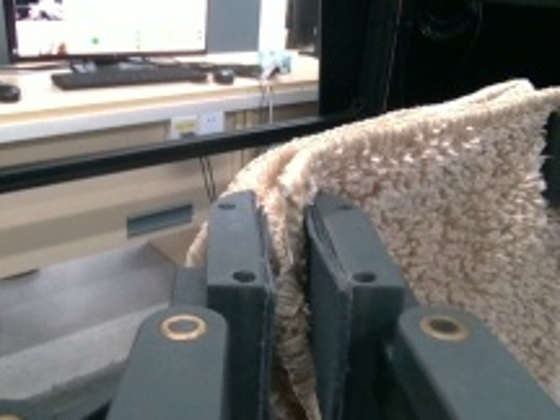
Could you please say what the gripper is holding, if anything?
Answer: A fluffy beige cloth
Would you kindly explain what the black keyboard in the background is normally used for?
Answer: It is normally used for typing on a computer.
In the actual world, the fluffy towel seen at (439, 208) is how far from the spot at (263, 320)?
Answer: 8 centimetres
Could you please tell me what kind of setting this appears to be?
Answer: An office or lab workspace
